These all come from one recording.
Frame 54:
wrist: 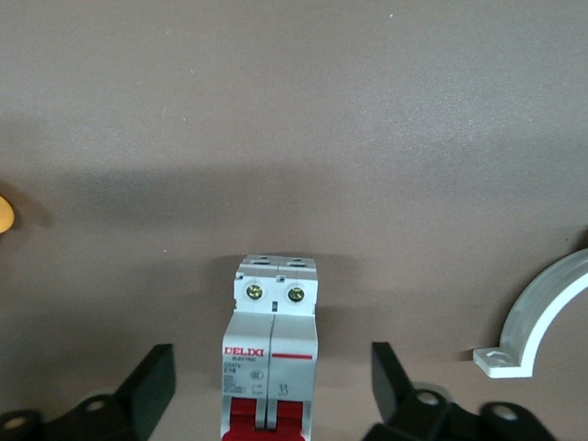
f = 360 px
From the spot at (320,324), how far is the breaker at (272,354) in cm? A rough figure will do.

Roughly 7 centimeters in a straight line.

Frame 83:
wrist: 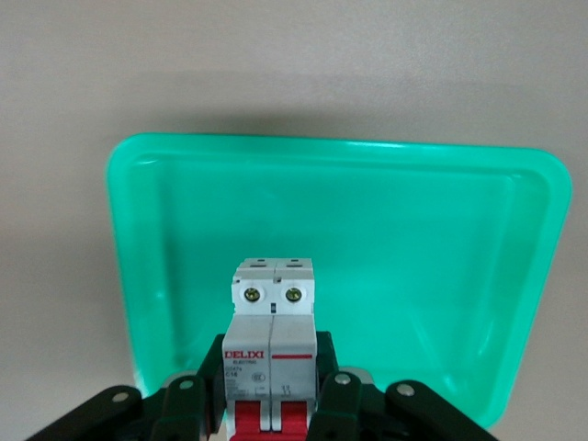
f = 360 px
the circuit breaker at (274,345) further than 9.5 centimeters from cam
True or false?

True.

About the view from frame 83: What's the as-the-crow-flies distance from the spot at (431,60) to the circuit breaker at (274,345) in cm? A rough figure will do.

The distance is about 22 centimeters.

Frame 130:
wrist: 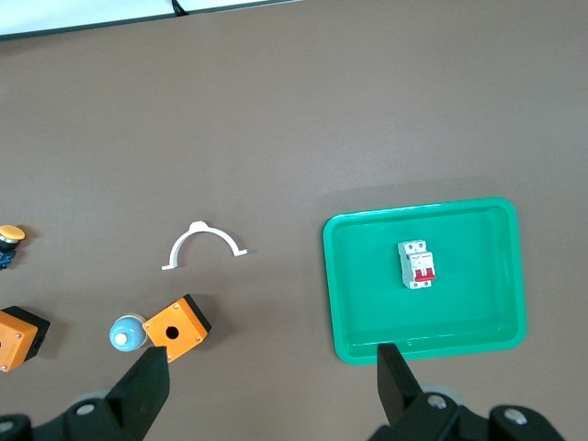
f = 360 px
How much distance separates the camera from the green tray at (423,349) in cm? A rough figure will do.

That's 61 centimeters.

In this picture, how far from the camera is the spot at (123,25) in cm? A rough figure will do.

Approximately 63 centimeters.

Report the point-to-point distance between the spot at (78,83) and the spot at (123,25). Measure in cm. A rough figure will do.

Roughly 13 centimeters.

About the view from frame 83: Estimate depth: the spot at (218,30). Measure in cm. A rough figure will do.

Roughly 25 centimeters.

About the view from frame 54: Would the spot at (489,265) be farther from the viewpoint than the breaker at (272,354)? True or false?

True.

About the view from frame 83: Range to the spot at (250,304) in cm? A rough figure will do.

It's roughly 16 centimeters from the lens.

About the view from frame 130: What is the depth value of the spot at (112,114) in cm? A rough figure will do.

The camera is 63 centimeters from the spot at (112,114).

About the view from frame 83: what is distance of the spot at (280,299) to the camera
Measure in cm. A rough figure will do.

16 centimeters from the camera.

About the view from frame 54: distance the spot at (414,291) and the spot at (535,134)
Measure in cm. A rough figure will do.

Just about 10 centimeters.

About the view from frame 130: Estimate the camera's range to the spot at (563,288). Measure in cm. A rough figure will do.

The spot at (563,288) sits about 63 centimeters away.

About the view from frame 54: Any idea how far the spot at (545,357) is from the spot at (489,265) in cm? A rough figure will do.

It's about 6 centimeters.

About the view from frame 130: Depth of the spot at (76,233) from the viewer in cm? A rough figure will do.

That's 64 centimeters.

